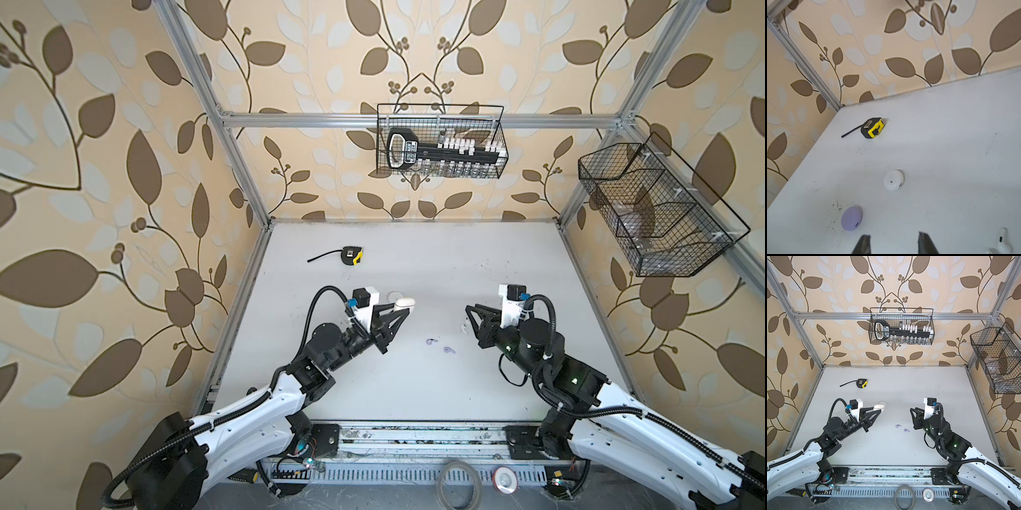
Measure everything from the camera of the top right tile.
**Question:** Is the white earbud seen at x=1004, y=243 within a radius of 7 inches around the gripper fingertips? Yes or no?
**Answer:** No.

